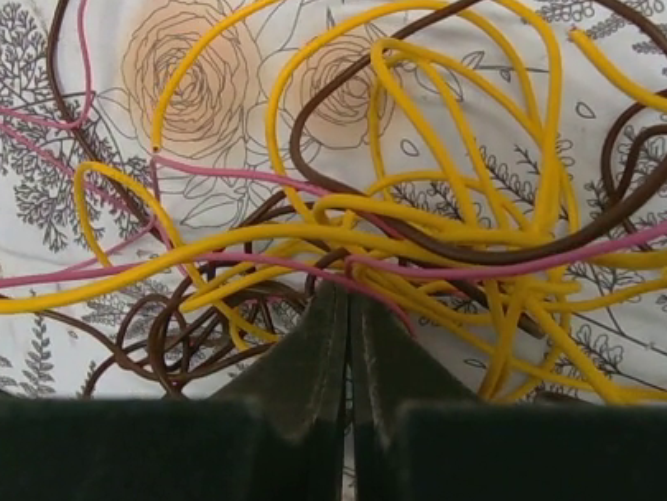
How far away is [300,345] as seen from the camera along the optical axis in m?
0.102

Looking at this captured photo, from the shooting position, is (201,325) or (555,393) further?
(201,325)

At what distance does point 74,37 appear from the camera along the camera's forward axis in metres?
0.170

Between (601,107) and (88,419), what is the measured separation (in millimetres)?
119

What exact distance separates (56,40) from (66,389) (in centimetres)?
10.1

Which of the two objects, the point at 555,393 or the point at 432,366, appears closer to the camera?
the point at 432,366

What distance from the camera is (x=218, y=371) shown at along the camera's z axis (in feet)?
0.567

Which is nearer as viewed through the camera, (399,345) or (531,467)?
(531,467)

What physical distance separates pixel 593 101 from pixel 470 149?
0.026 meters

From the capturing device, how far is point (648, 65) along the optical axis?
0.396 feet

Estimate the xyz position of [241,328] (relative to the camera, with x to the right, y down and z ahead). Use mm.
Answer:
(-23, 20, 167)

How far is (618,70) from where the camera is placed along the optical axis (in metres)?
0.122

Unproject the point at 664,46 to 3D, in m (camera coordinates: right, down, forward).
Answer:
(0.063, -0.039, 0.118)

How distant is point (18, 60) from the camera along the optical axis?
178mm

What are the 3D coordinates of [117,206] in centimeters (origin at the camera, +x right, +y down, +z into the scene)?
(-5.8, -1.2, 17.6)

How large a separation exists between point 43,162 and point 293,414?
13.9 centimetres

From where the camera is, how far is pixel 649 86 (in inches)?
4.79

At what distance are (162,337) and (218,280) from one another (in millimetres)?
26

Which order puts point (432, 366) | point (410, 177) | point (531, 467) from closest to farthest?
1. point (531, 467)
2. point (432, 366)
3. point (410, 177)

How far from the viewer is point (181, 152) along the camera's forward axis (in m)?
0.165

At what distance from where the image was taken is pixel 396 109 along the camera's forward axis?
0.142 m

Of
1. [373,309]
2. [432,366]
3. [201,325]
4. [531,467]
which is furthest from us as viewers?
[201,325]

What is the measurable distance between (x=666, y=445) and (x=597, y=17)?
11.1 cm
